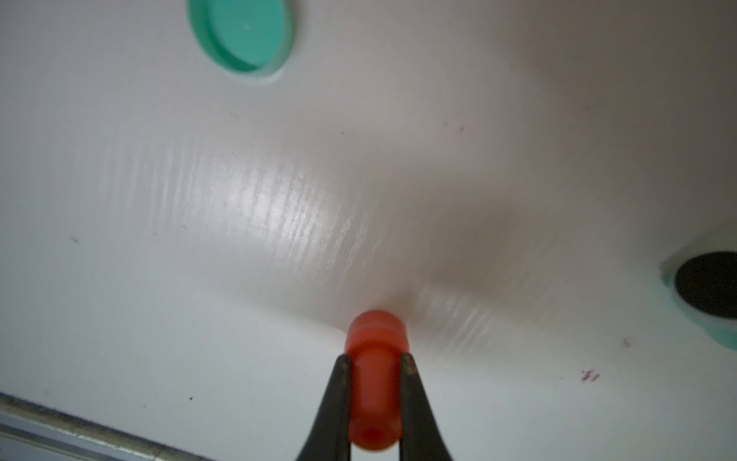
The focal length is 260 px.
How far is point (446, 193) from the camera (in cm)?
8.8
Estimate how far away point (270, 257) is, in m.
0.10
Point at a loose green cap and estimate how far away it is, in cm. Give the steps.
Pixel: (243, 34)
Edges: (195, 38), (293, 38)
Apparent size = 293 - 195 = 98 px
Actual size ≈ 2.7 cm
Depth = focal length × actual size / apparent size = 260 × 2.7 / 98 = 7.2 cm
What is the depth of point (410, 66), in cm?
7.6
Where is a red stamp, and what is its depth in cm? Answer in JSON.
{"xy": [375, 383], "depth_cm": 7.5}
